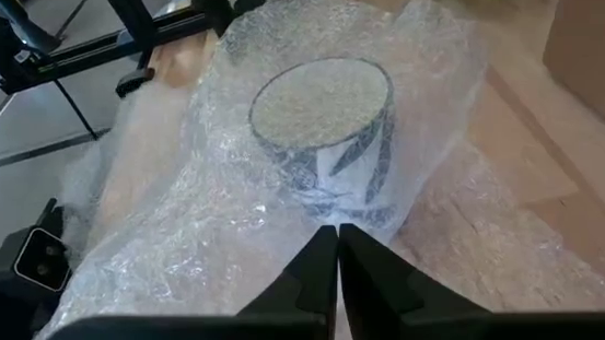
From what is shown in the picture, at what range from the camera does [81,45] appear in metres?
0.65

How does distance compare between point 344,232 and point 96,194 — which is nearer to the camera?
point 344,232

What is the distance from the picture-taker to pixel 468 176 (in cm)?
26.9

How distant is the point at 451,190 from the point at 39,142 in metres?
2.44

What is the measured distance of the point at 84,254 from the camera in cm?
32.0

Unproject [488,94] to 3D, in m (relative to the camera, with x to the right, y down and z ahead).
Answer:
(0.171, -0.069, 0.322)

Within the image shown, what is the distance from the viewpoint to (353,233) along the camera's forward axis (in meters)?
0.10

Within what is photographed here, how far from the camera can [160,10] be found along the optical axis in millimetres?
657

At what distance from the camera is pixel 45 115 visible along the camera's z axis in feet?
7.58

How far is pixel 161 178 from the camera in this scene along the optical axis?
36.1 cm

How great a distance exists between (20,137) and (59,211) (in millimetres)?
2409

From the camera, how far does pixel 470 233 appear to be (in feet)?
0.78

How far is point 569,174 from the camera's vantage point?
0.25 meters

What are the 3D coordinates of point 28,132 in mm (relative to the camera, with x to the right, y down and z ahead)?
(-1686, -229, 2202)

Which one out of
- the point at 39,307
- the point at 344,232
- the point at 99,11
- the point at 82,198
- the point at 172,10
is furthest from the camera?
the point at 99,11

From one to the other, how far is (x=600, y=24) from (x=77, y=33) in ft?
12.27

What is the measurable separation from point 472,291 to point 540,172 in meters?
0.11

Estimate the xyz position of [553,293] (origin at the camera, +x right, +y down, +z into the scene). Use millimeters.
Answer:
(147, 72, 200)

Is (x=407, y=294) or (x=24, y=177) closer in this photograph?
(x=407, y=294)

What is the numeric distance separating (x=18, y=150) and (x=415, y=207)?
252.8 centimetres

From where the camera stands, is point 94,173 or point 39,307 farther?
point 94,173

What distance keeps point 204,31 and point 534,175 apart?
539 millimetres

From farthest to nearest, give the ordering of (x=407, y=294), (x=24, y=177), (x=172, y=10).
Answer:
(x=24, y=177) → (x=172, y=10) → (x=407, y=294)
